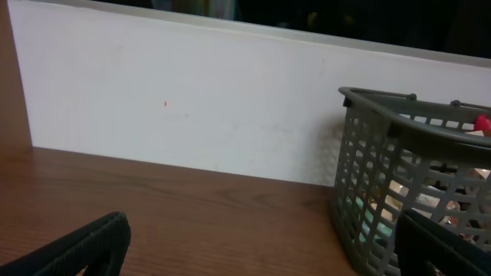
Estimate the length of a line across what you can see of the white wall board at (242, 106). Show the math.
Physical size ≈ 35.2 cm
Edges: (233, 172), (252, 34)
Size in pixels = √((252 − 233)² + (172 − 34)²) = 139 px
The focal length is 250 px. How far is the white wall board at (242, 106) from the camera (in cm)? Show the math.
Distance = focal length × physical size / size in pixels = 250 × 35.2 / 139 = 63.3 cm
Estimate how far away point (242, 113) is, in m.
0.625
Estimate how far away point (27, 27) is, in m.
0.574
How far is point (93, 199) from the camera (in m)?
0.500
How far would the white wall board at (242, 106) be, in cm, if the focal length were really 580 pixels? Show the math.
Distance = focal length × physical size / size in pixels = 580 × 35.2 / 139 = 146.9 cm
